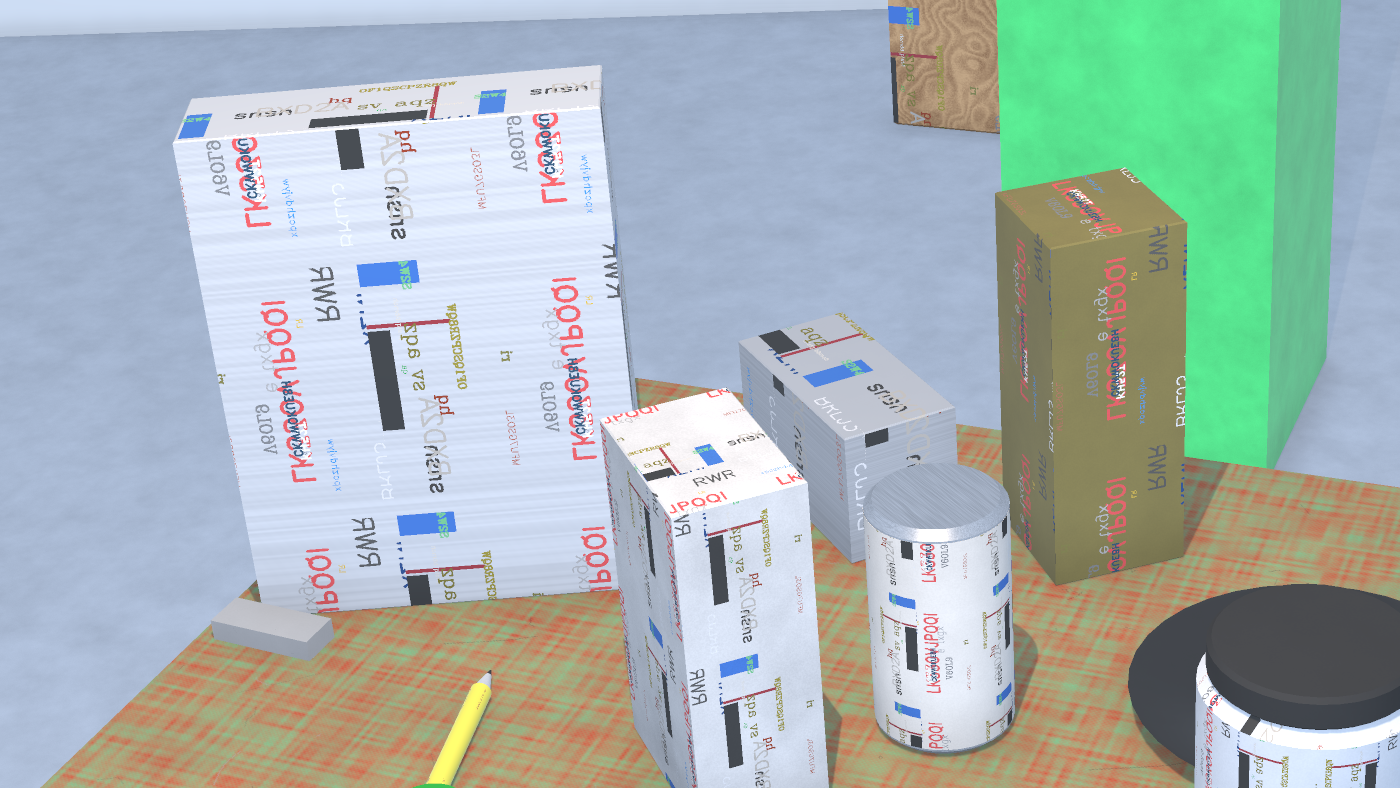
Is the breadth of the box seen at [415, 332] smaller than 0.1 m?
no

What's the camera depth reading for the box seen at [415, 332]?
1.25 m

